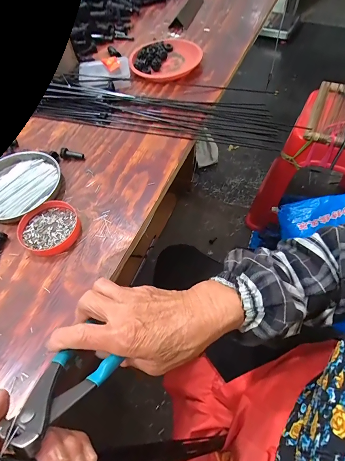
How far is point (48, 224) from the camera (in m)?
0.36
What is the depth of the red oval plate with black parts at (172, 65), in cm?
57.8
